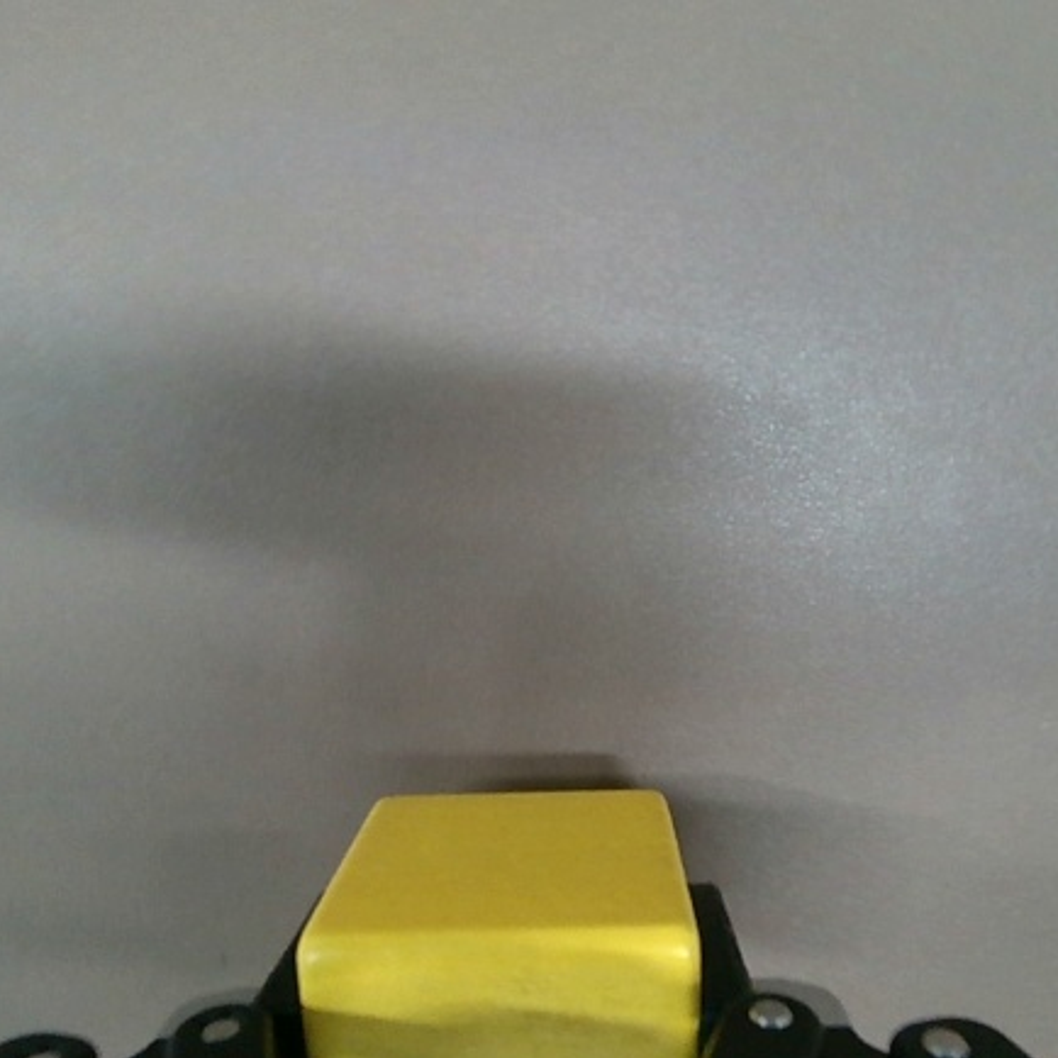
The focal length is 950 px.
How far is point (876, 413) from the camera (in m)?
0.168
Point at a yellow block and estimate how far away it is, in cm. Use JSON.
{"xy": [503, 944], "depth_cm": 11.8}
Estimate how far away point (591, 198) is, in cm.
16.3
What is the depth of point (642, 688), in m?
0.177
